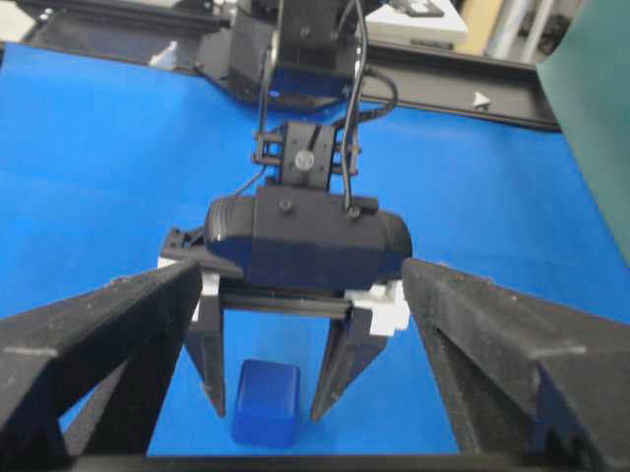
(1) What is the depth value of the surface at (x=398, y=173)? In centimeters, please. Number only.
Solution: 66.7
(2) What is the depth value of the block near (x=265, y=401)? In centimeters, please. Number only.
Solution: 39.7
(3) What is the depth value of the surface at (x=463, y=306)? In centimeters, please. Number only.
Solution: 11.0
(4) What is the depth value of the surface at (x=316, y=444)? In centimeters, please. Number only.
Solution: 41.8
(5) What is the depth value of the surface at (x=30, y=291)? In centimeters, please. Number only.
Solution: 46.7
